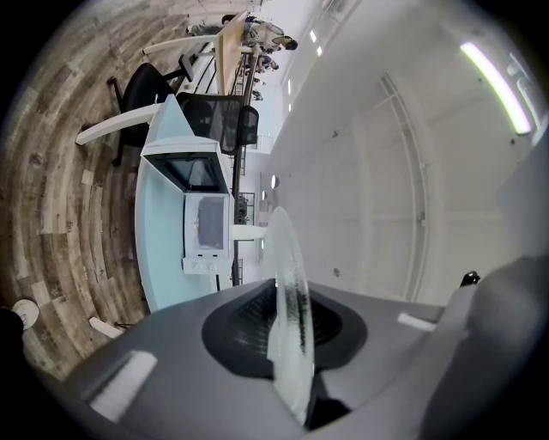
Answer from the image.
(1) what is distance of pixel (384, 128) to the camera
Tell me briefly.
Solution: 1.81 m.
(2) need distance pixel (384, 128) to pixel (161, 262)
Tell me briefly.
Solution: Roughly 3.53 m in a straight line.
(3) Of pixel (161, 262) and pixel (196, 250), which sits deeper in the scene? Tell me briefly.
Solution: Pixel (196, 250) is the farther one.
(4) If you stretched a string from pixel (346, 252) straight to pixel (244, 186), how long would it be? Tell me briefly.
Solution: Somewhere around 6.55 m.
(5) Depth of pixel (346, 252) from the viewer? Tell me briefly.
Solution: 2.93 m from the camera.
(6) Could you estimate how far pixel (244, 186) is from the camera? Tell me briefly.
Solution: That's 7.55 m.
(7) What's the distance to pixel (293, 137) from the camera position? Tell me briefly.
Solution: Its depth is about 3.74 m.
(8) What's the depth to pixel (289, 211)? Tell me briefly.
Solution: 5.42 m, roughly.
